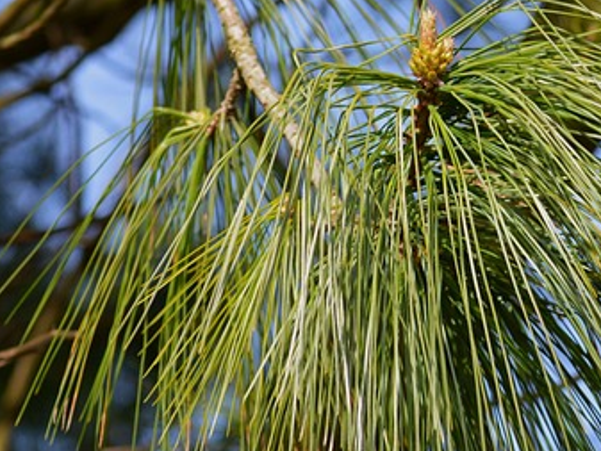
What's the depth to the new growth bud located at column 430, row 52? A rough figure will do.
Around 65 cm.
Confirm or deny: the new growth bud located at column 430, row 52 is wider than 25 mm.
No.
